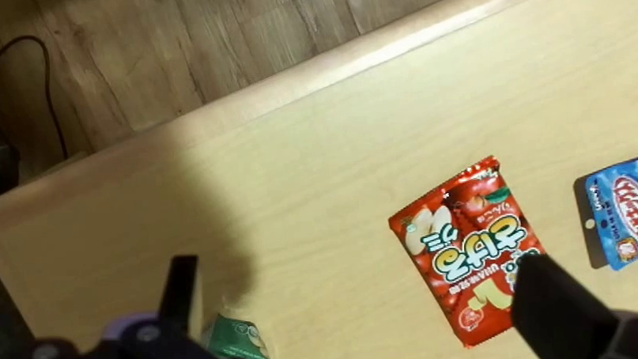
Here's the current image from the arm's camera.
The point at (79,119) and the point at (447,27): which of them is farther from the lens?
[a] the point at (447,27)
[b] the point at (79,119)
=> b
What's the z-distance of the point at (20,324) from the camera?
[a] 78 centimeters
[b] 45 centimeters
=> a
Which is further into the scene, the point at (556,186) or the point at (164,11)?
[a] the point at (164,11)
[b] the point at (556,186)
=> a
What's the z-distance of the point at (171,77) from the camera?
[a] 232 centimeters
[b] 118 centimeters
=> b
